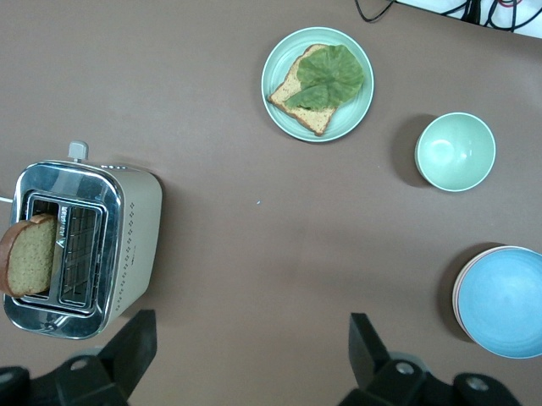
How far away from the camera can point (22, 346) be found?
0.65 meters

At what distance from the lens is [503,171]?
24.19 inches

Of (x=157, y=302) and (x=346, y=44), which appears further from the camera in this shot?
(x=157, y=302)

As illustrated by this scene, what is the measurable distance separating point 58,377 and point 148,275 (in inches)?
21.06

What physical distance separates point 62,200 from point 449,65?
2.233 feet

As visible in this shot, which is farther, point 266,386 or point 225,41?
point 266,386

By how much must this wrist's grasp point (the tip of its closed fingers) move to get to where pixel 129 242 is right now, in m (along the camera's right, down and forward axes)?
(-0.203, -0.010, 0.318)

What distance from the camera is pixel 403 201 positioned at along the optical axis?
621 mm

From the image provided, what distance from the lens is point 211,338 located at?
644 millimetres

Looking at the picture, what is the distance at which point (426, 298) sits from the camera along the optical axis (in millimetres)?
634

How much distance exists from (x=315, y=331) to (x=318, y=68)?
0.49 meters

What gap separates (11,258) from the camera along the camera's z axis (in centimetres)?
40.5

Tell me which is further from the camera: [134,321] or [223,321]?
[223,321]

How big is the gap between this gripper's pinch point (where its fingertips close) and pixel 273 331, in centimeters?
51.2

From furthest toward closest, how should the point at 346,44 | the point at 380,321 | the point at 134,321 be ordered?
the point at 380,321 > the point at 346,44 > the point at 134,321

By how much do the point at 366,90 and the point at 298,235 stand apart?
29.4cm

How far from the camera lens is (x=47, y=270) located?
460mm

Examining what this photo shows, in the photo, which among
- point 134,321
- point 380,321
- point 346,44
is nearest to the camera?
point 134,321

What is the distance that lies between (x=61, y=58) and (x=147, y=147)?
226mm

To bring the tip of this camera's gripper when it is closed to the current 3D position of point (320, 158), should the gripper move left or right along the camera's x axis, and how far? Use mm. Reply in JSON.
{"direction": "right", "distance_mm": 98}

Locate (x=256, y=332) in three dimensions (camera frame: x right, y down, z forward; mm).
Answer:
(-34, 248, 642)

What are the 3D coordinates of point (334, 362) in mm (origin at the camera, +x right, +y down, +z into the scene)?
(119, 308, 645)

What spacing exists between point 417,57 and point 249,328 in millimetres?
604

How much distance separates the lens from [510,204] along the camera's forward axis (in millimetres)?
619

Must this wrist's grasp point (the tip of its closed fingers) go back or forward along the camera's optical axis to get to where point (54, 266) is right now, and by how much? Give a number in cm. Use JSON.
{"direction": "forward", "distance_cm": 29.3}

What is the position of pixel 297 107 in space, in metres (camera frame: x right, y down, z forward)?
(0.043, -0.176, 0.582)

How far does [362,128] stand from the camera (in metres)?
0.61
